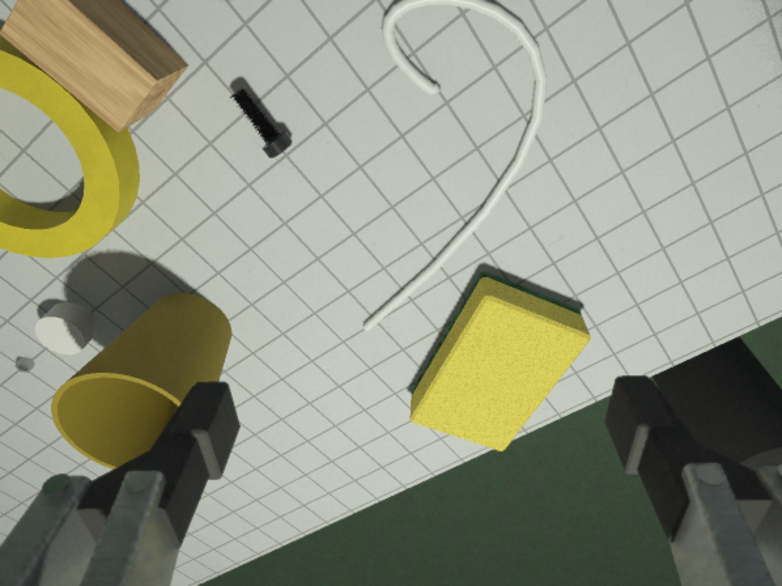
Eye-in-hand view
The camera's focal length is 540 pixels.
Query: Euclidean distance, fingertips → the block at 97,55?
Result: 22.0 centimetres, roughly.
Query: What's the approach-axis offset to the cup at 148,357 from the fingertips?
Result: About 12.7 centimetres along the axis.
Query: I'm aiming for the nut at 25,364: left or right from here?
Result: Should be left.
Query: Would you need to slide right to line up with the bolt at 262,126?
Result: Nope.
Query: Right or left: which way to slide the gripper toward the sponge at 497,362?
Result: That's right.
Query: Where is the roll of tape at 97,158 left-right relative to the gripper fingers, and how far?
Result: It's 16.4 centimetres to the left.
